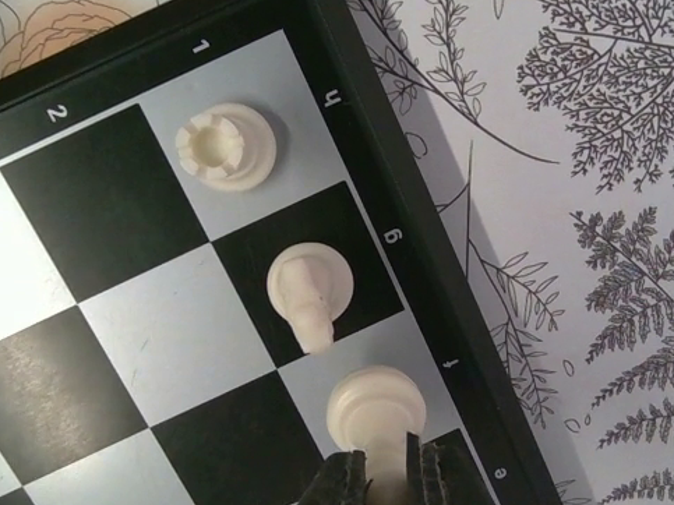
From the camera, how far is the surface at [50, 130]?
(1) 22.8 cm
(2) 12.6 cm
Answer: (2)
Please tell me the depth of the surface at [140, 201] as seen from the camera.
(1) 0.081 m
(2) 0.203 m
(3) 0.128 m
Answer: (3)
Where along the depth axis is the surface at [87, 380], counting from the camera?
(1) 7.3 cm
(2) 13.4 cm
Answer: (2)
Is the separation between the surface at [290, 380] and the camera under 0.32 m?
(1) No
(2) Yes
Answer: (2)
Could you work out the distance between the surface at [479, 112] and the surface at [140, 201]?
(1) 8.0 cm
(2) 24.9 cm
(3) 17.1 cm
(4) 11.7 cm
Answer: (1)
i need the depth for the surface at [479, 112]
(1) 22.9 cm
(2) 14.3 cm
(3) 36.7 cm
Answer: (2)
